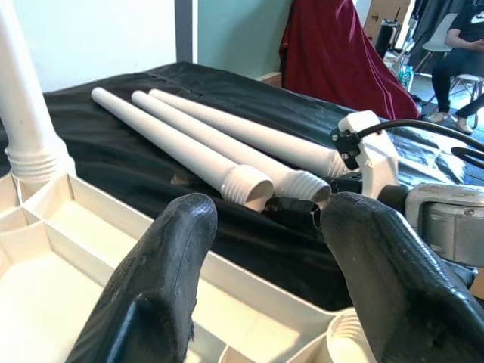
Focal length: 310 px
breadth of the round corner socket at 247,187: 5.8cm.
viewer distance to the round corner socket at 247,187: 33.3cm.
